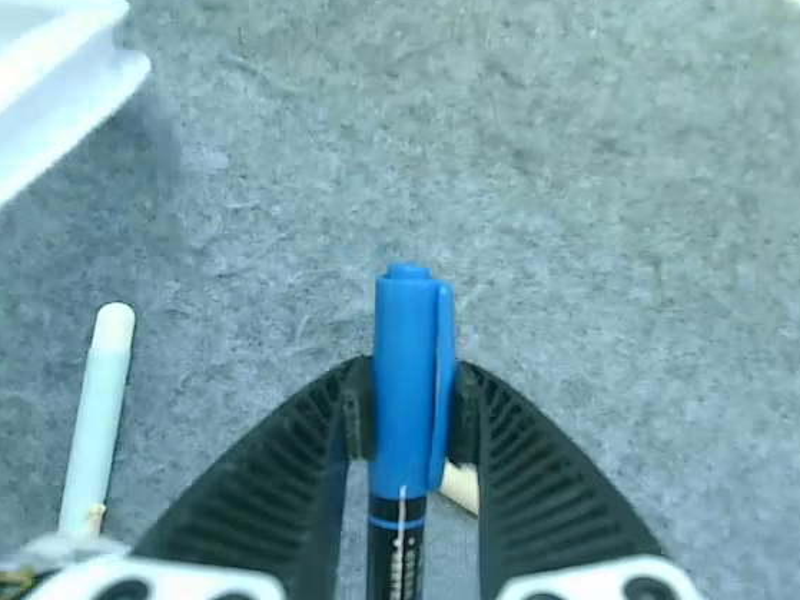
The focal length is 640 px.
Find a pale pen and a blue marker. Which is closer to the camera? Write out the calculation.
Pale pen: pixel (98, 405), depth ≈ 20.6 cm
Blue marker: pixel (410, 357), depth ≈ 11.8 cm
Compare the depths: 11.8 < 20.6
Closer to the camera: blue marker
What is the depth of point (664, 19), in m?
0.213
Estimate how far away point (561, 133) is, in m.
0.213
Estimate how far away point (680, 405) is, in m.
0.211
